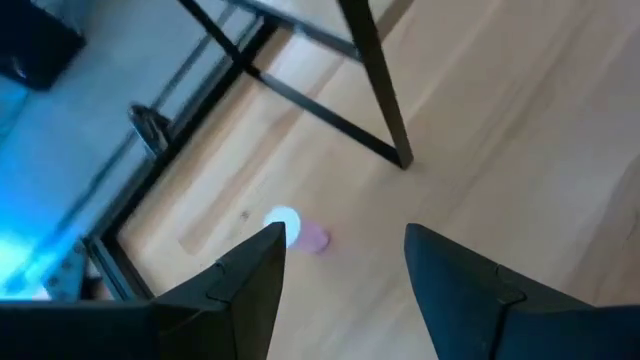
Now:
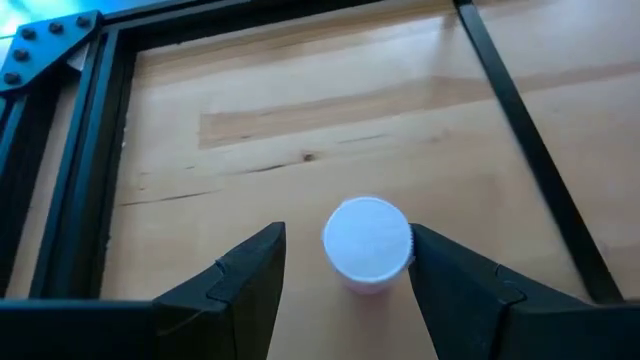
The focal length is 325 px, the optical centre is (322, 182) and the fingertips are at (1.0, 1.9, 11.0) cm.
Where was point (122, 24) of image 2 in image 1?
[99, 232]
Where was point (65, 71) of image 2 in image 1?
[91, 283]
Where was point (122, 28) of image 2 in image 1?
[100, 234]
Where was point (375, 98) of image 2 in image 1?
[253, 158]
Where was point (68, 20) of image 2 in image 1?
[69, 255]
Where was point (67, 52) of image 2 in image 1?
[83, 272]
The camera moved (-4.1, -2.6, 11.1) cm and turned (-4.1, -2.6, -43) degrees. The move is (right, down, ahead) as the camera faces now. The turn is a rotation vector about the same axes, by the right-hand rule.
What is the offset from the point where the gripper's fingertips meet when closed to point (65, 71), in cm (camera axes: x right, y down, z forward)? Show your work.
In image 1: (91, 283)
Lens distortion: small
Without the rotation = (91, 283) rotated by (4.1, 2.6, 43) degrees = (113, 85)
Disparity in x = 113 - 65 = 48 px
Pixels from centre = 113 - 322 = -209 px
Depth = (focal length · move right - pixels from centre · move ahead) / disparity = (325 · (-4.1) - (-209) · 11.1) / 48 = (-1332.5 - (-2319.9)) / 48 = 987.4 / 48 = 20.6 cm
Right of the camera ≈ -16.5 cm
Down from the camera ≈ -7.1 cm
From the fingertips = (right, down, depth) - fingertips = (-16.5, -7.1, 20.6) - (1.0, 1.9, 11.0) = (-17.5, -9.0, 9.6) cm
Between the fingers? no
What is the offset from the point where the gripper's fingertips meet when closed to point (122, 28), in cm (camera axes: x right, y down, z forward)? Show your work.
In image 1: (100, 234)
Lens distortion: small
Without the rotation = (100, 234) rotated by (4.1, 2.6, 43) degrees = (150, 55)
Disparity in x = 150 - 122 = 28 px
Pixels from centre = 150 - 322 = -172 px
Depth = (focal length · move right - pixels from centre · move ahead) / disparity = (325 · (-4.1) - (-172) · 11.1) / 28 = (-1332.5 - (-1909.2)) / 28 = 576.7 / 28 = 20.6 cm
Right of the camera ≈ -12.8 cm
Down from the camera ≈ -10.0 cm
From the fingertips = (right, down, depth) - fingertips = (-12.8, -10.0, 20.6) - (1.0, 1.9, 11.0) = (-13.8, -11.9, 9.6) cm
Between the fingers? no
